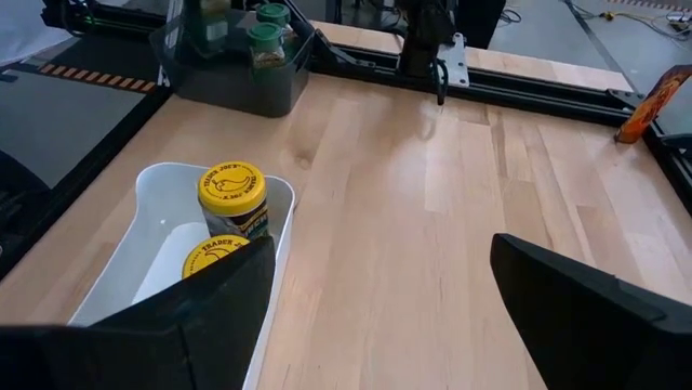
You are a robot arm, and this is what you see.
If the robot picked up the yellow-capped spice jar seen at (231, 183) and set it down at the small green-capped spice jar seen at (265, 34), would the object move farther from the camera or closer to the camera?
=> Farther
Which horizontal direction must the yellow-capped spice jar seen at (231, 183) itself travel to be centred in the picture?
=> Right
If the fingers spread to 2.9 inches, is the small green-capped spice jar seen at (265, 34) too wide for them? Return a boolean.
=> False
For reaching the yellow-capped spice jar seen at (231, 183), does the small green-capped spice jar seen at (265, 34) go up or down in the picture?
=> Down
